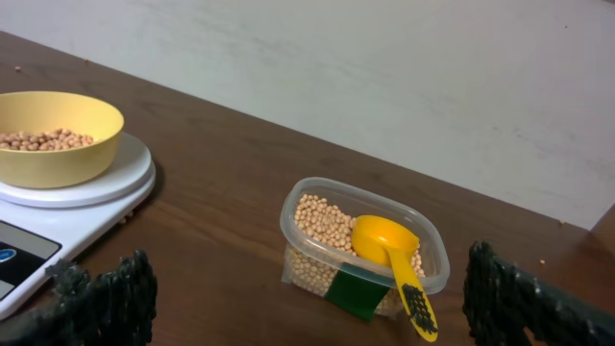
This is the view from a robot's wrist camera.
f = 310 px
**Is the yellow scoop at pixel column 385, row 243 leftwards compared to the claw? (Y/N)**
N

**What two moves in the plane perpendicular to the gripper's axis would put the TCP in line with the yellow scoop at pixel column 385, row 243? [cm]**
Go 7.5 centimeters right and 11.2 centimeters down.

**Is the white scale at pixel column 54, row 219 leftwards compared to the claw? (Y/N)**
Y

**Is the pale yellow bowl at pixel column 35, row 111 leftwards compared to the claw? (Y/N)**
Y

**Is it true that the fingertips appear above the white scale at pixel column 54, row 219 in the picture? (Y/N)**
N.

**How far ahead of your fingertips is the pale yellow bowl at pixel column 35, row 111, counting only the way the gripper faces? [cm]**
23.4 centimeters or so.

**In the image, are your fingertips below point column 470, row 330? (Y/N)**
N.

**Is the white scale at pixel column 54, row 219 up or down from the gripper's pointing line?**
You'd move down.

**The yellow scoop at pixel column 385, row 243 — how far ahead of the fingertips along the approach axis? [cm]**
About 16.6 centimeters, forward only.

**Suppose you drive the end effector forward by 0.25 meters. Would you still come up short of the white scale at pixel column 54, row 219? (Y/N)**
N

